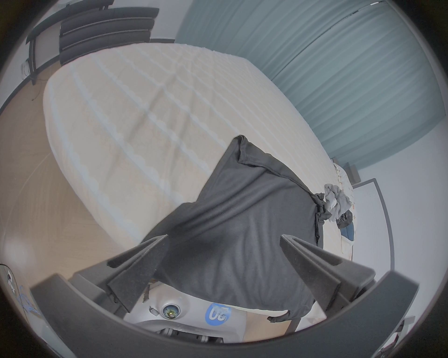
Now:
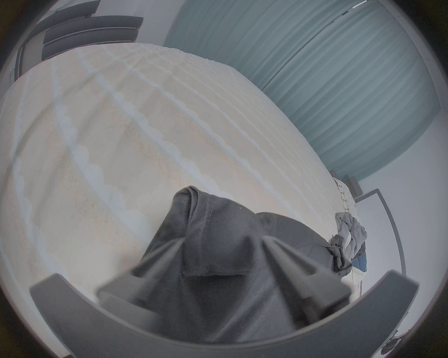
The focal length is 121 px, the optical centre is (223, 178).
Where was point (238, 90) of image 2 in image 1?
[253, 86]
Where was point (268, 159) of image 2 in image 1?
[270, 133]
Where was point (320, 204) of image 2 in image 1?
[307, 169]
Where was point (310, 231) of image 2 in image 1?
[295, 176]
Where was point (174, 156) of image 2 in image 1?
[230, 124]
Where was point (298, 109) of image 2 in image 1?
[304, 98]
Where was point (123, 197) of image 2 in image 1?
[217, 134]
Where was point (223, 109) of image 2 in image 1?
[245, 102]
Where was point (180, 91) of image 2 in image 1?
[223, 91]
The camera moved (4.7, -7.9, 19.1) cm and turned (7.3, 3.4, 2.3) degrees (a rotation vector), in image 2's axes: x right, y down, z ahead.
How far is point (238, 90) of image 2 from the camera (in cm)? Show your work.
In image 1: (253, 86)
Lens distortion: too large to triangulate
Estimated depth ≈ 40.8 cm
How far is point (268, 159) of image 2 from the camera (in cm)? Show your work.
In image 1: (270, 133)
Lens distortion: too large to triangulate
Estimated depth ≈ 24.1 cm
